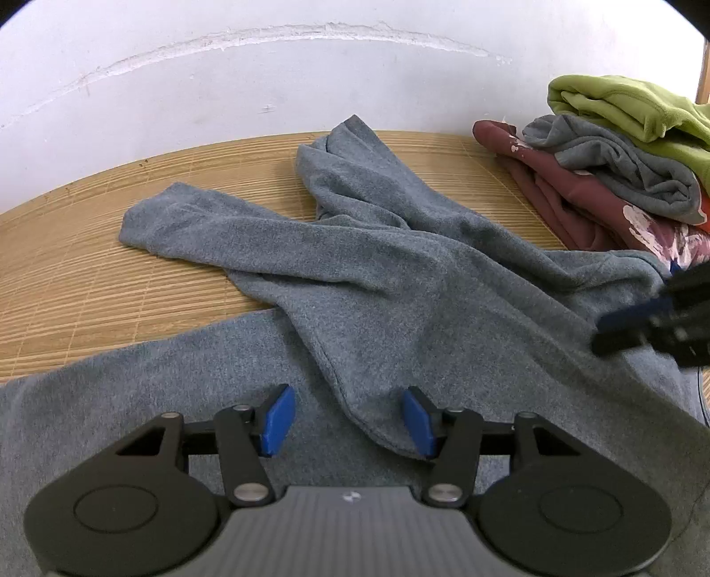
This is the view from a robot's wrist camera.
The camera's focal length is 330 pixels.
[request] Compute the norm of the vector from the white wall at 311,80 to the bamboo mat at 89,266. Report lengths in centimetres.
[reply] Roughly 35.1 cm.
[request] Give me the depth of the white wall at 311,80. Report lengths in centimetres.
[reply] Roughly 36.1 cm.
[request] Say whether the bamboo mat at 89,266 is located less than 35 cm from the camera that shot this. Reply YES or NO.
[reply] YES.
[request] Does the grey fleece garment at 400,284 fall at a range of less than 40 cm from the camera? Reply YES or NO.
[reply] YES.
